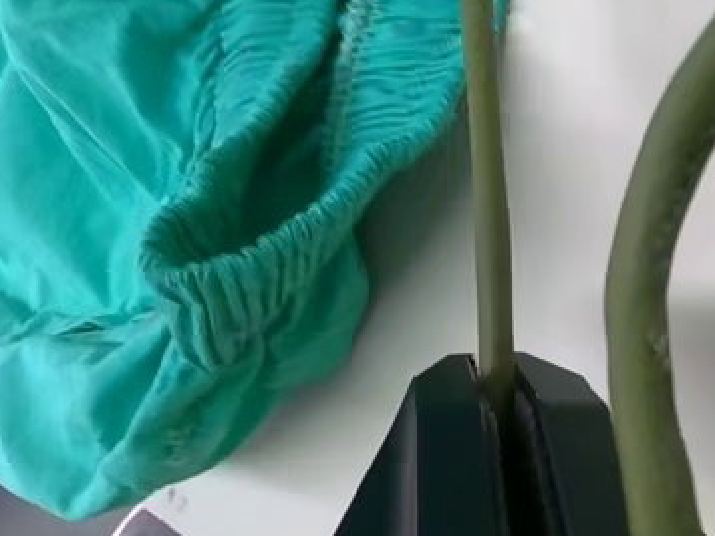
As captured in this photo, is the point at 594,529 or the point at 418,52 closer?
the point at 594,529

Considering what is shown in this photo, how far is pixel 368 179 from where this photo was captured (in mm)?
132

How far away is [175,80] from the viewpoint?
0.160 metres

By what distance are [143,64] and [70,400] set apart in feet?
0.228

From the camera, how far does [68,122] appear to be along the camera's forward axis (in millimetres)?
173

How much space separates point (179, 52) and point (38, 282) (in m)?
0.078

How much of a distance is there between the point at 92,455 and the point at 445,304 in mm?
80

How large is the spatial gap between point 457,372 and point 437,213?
61 mm

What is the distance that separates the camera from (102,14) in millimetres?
162

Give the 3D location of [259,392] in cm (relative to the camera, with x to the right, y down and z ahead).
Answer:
(-1.8, 2.3, 14.7)

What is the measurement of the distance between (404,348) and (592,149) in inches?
1.91

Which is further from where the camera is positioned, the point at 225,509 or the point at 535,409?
the point at 225,509

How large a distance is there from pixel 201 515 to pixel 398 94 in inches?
4.61

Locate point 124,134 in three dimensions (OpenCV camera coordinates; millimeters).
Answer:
(-47, -27, 164)

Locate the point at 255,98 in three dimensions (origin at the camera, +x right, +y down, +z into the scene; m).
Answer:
(-0.018, -0.031, 0.146)

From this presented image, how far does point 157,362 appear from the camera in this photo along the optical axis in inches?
6.01

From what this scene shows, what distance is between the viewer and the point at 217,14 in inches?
6.18

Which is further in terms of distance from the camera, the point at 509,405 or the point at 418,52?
the point at 418,52

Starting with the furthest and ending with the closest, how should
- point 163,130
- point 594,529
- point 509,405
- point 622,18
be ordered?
point 163,130
point 622,18
point 509,405
point 594,529

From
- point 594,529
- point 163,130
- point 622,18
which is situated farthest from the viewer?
point 163,130

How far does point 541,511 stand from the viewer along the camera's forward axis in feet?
0.213

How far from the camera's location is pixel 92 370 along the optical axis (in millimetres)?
160

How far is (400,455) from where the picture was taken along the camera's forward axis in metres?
0.070
